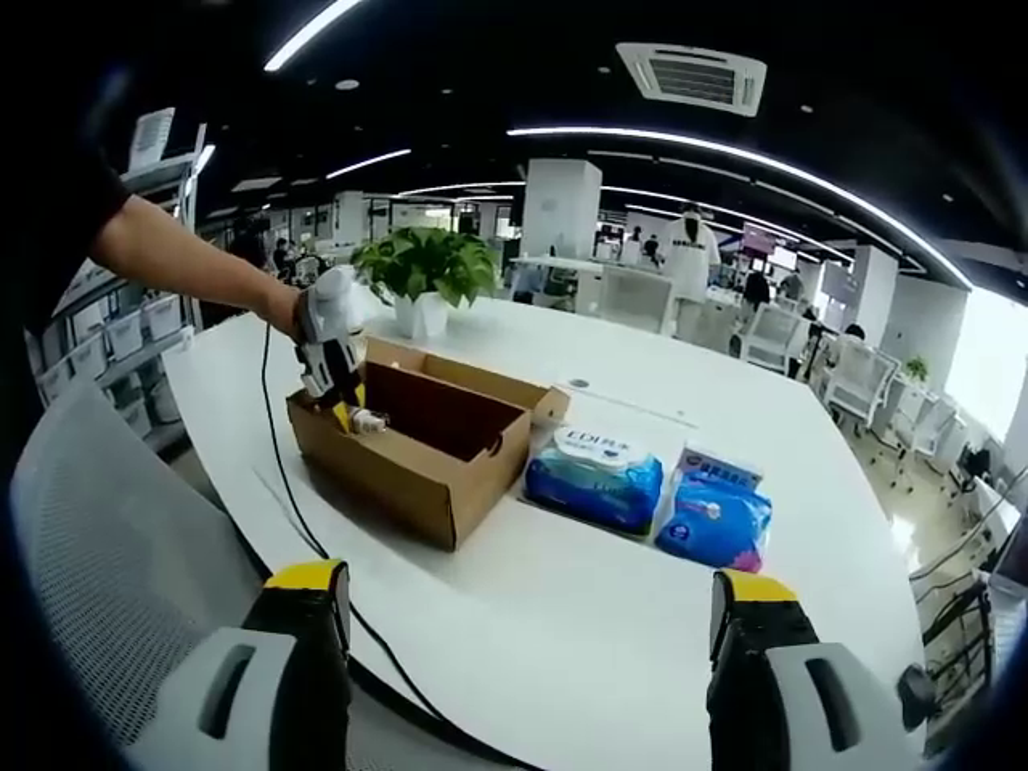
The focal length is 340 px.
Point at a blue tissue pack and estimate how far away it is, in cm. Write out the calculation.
Position in the image: (595, 477)
Endpoints: (533, 458), (659, 498)
Size in the image = √((659 - 533)² + (498 - 458)²) = 132 px
True size ≈ 14.3 cm
Depth = focal length × true size / size in the image = 340 × 14.3 / 132 = 36.8 cm
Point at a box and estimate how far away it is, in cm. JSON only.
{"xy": [452, 450], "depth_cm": 44.6}
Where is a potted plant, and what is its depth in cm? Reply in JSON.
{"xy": [420, 269], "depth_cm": 70.6}
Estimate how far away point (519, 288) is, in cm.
426.0
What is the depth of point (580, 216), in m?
4.683
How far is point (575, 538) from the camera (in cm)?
34.0
